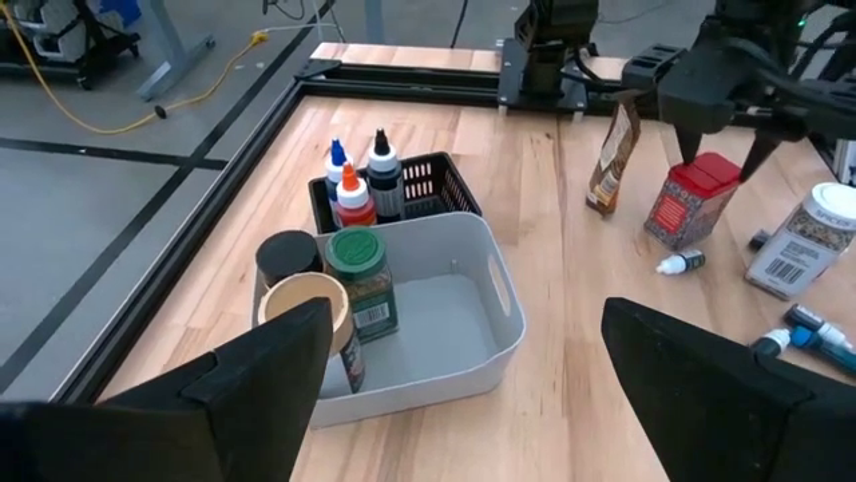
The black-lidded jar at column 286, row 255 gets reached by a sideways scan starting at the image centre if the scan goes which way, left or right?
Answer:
Left
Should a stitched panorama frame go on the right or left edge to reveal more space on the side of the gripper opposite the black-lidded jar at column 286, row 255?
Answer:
Right
